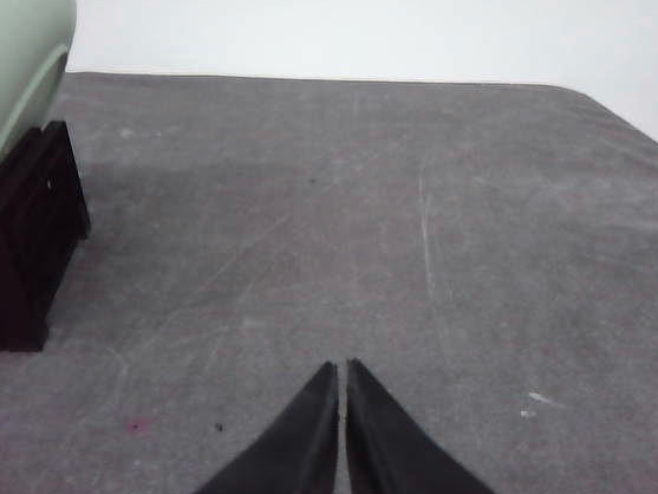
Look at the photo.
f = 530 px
[request] From the camera's point of view, is the surface at (652, 348) more than 20 centimeters away? (yes/no)
[reply] Yes
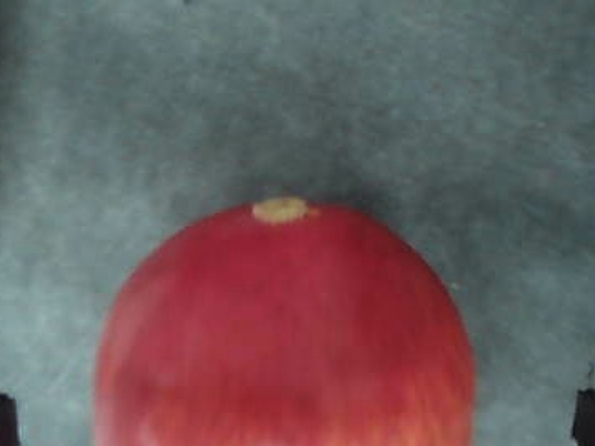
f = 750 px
[request] From the camera's point of view, is the surface at (150, 160) more than 35 centimeters away? (yes/no)
[reply] No
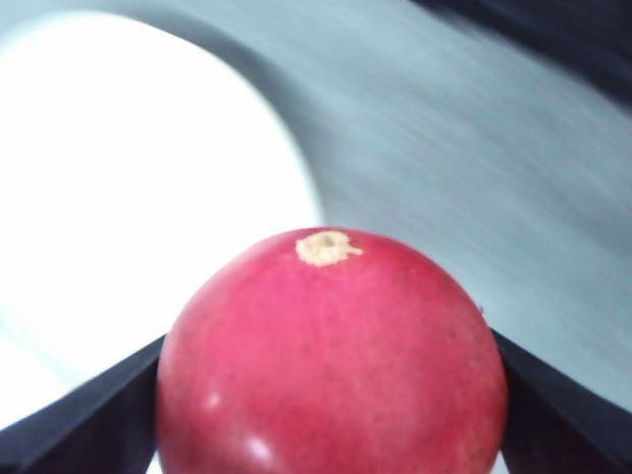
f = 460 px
[request] From the camera's point of view, is the surface at (540, 417) more than 10 centimeters away? (yes/no)
[reply] No
